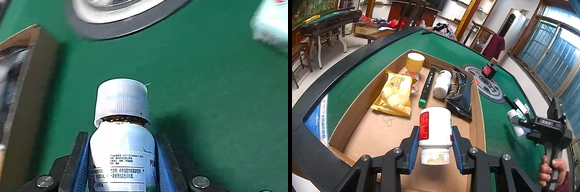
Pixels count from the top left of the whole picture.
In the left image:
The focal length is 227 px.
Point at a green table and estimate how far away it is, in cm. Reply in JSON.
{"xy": [234, 120], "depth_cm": 11.9}
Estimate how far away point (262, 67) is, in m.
0.119
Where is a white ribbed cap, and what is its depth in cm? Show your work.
Pixel: (122, 99)
Opposite edges: (96, 104), (147, 97)
Span in pixels = √((147 - 96)² + (104 - 97)²) = 51 px
True span ≈ 2.6 cm
Depth = focal length × true span / span in pixels = 227 × 2.6 / 51 = 11.6 cm
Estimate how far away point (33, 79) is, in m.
0.232
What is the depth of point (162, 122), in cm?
14.8
